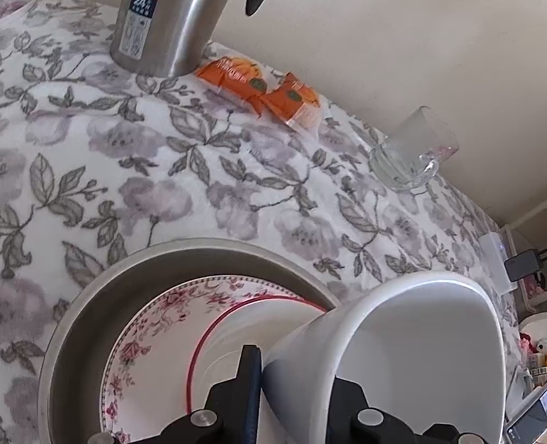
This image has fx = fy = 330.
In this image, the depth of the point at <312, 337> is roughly 92 mm.
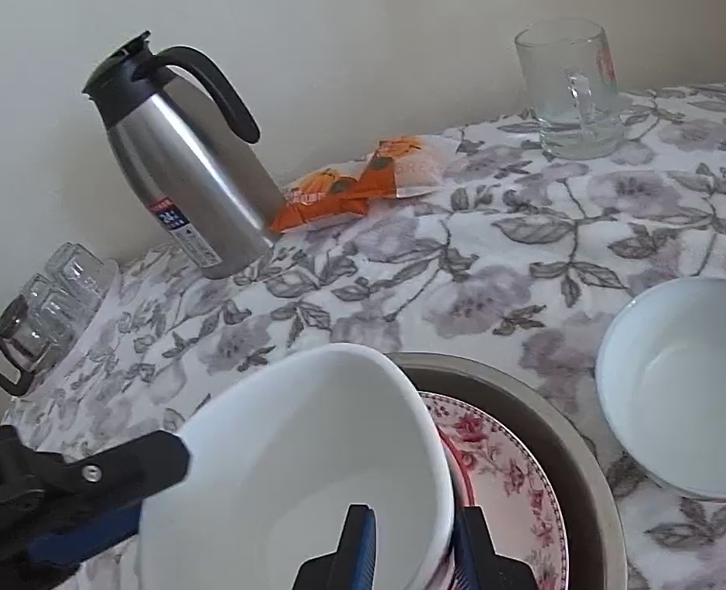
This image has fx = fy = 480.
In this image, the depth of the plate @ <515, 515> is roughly 175 mm.
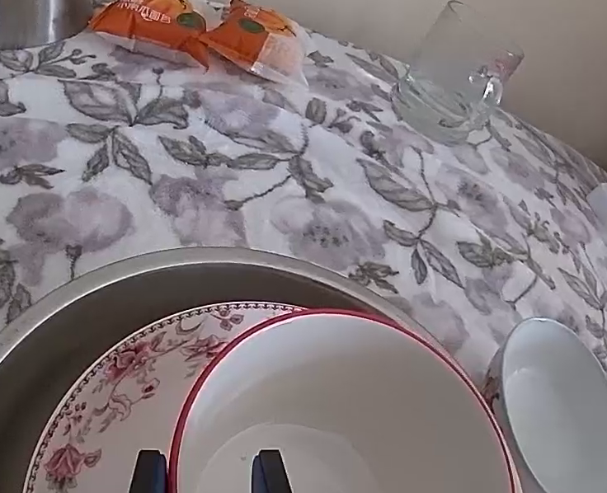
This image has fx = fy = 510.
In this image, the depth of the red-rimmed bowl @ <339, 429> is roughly 180 mm.
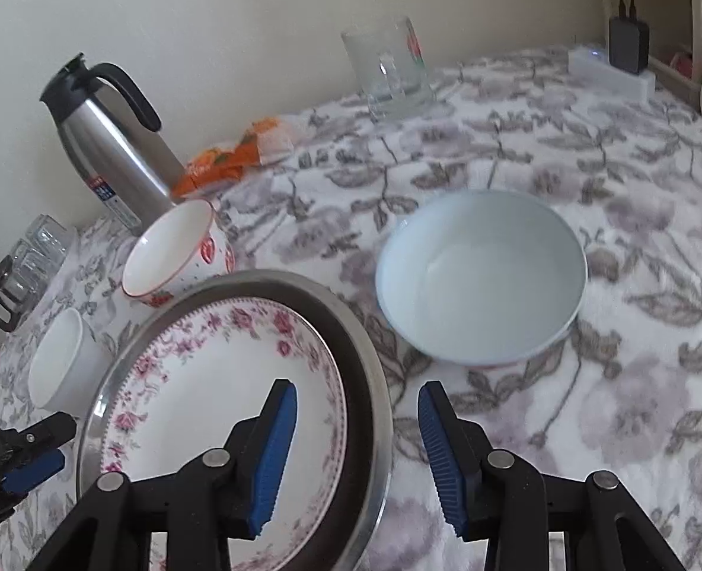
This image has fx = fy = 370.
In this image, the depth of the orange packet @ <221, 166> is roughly 422 mm.
